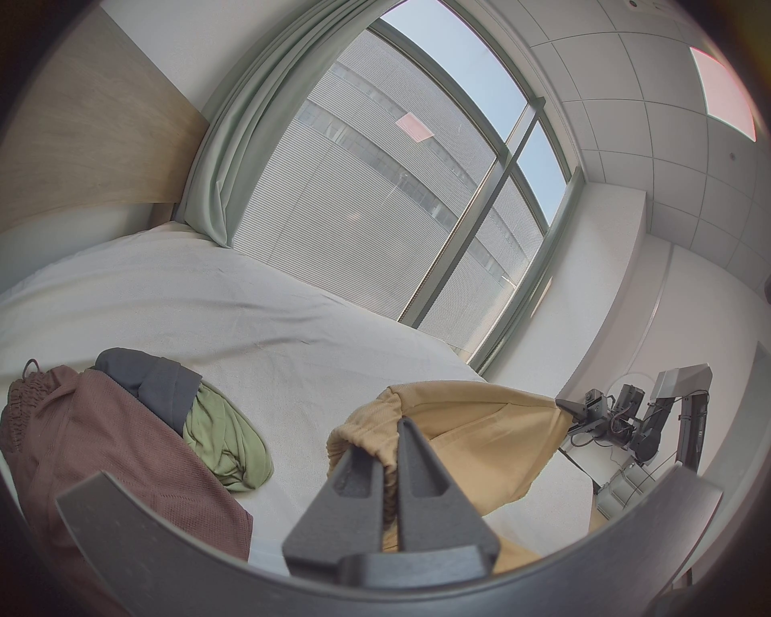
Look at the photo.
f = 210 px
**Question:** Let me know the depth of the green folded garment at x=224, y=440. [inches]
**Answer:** Looking through the camera, the green folded garment at x=224, y=440 is about 7.2 inches away.

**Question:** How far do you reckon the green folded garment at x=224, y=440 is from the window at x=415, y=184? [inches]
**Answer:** The distance from the green folded garment at x=224, y=440 to the window at x=415, y=184 is 59.0 inches.

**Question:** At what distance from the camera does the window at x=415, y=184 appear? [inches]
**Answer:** Relative to the camera, the window at x=415, y=184 sits at a depth of 49.1 inches.

